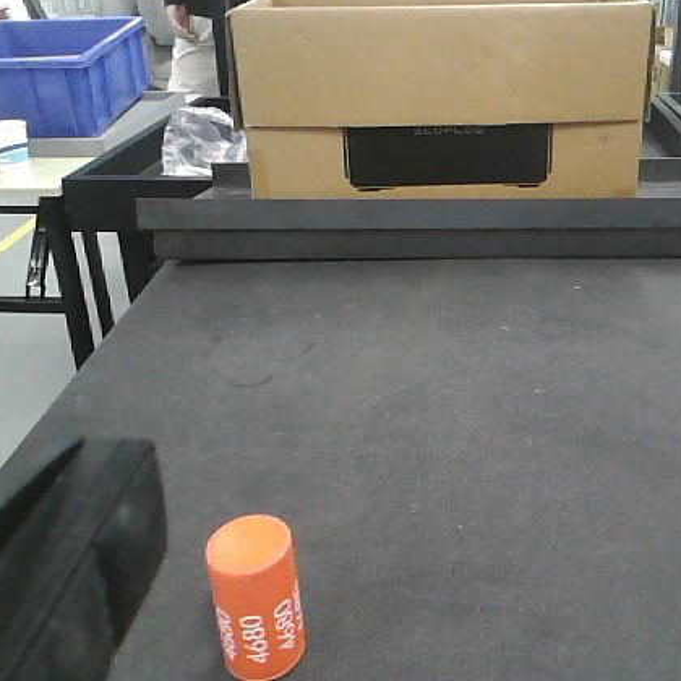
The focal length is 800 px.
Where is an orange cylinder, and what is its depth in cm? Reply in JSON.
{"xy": [255, 599], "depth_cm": 42.1}
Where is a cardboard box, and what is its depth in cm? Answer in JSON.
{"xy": [441, 88], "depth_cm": 89.3}
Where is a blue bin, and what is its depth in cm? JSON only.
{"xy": [49, 70], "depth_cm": 142.7}
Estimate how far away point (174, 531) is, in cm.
55.5
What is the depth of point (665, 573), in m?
0.517
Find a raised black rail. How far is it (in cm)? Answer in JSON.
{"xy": [552, 219], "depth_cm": 93.1}
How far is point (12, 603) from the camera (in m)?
0.078
